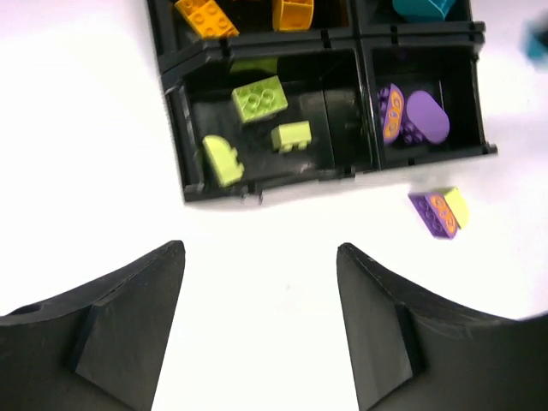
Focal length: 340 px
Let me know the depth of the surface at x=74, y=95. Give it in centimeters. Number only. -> 31.4
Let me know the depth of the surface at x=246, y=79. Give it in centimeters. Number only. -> 32.8
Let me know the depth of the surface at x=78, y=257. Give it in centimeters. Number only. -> 32.0
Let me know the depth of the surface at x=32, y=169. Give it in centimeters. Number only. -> 30.8
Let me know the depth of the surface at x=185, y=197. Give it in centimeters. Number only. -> 30.9
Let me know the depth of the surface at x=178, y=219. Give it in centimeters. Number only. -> 34.0
